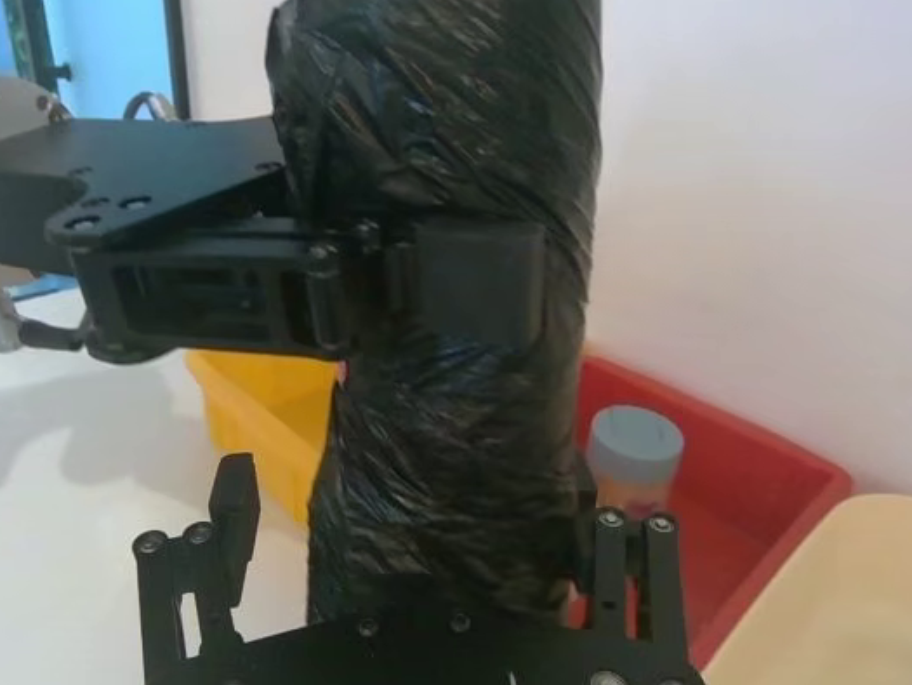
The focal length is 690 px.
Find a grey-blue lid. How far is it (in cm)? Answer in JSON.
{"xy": [638, 444], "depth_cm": 36.6}
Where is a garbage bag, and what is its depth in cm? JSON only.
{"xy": [433, 66], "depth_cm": 10.0}
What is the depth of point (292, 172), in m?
0.12
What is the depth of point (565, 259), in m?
0.12
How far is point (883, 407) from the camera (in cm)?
35.9
